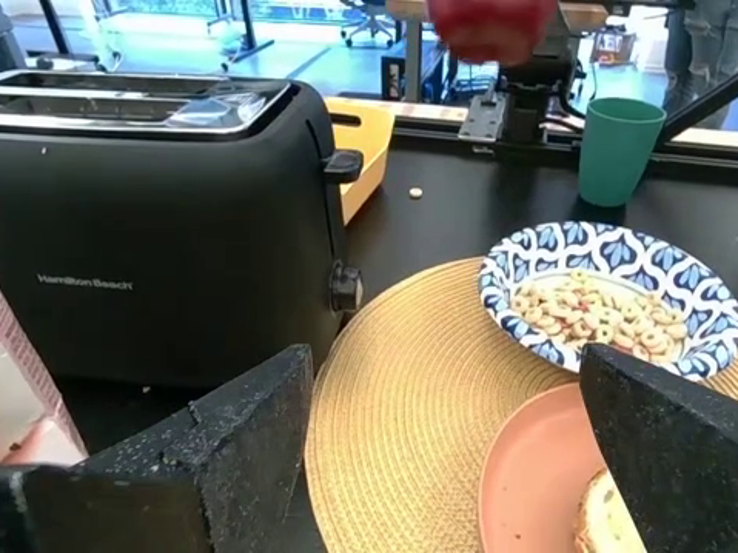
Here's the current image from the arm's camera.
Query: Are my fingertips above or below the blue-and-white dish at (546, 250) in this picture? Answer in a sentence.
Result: In the picture, the fingertips are below the blue-and-white dish at (546, 250).
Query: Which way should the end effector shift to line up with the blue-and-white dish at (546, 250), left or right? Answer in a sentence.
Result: That's right.
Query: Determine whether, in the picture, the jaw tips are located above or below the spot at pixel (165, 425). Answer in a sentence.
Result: In the picture, the jaw tips are above the spot at pixel (165, 425).
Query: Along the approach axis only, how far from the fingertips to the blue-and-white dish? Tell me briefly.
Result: Around 319 mm to go.
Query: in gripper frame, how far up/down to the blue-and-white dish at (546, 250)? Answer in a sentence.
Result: It's 67 mm down.
